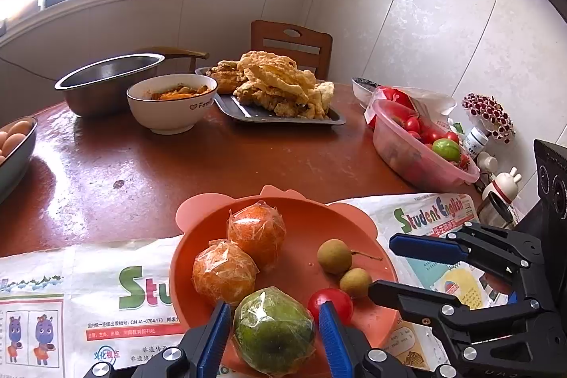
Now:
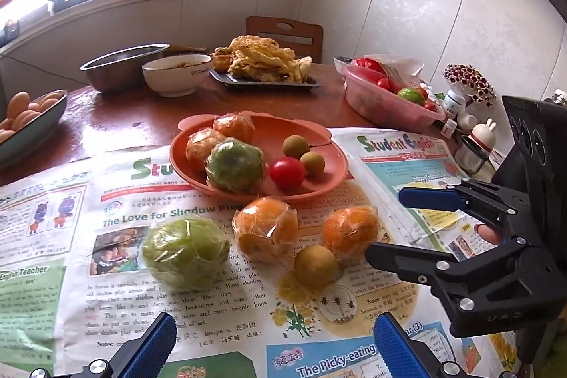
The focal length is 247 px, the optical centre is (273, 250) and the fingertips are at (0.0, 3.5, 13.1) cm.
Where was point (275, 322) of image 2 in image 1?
out of view
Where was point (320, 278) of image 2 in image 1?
out of view
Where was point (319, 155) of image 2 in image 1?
[367, 275]
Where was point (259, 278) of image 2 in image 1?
out of view
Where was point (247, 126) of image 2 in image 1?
[278, 233]
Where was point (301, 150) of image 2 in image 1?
[343, 265]
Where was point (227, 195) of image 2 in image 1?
[259, 374]
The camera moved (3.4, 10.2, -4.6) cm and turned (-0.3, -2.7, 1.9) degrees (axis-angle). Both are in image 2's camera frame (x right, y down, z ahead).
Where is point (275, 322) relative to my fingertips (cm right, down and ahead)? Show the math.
In image 1: out of view, so can't triangulate
Estimated depth ≈ 14.3 cm
Right of the camera = (x - centre x) * depth / focal length = (275 - 273) * 14.3 / 247 = 0.1 cm
Down from the camera = (y - centre y) * depth / focal length = (322 - 250) * 14.3 / 247 = 4.2 cm
From the fingertips = (right, down, depth) - fingertips = (0.1, 4.2, 14.3) - (0.0, 3.5, 13.1) = (0.1, 0.7, 1.2) cm
Between the fingers? maybe
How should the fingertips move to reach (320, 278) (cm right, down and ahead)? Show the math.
In image 1: out of view, so can't triangulate
Estimated depth ≈ 14.5 cm
Right of the camera = (x - centre x) * depth / focal length = (320 - 273) * 14.5 / 247 = 2.8 cm
Down from the camera = (y - centre y) * depth / focal length = (278 - 250) * 14.5 / 247 = 1.6 cm
From the fingertips = (right, down, depth) - fingertips = (2.8, 1.6, 14.5) - (0.0, 3.5, 13.1) = (2.8, -1.9, 1.4) cm
Between the fingers? no
